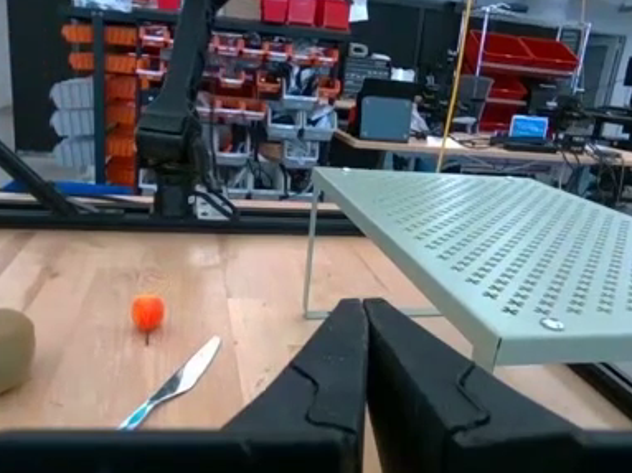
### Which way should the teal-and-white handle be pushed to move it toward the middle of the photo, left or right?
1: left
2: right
2

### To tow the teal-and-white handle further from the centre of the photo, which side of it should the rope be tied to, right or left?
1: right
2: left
2

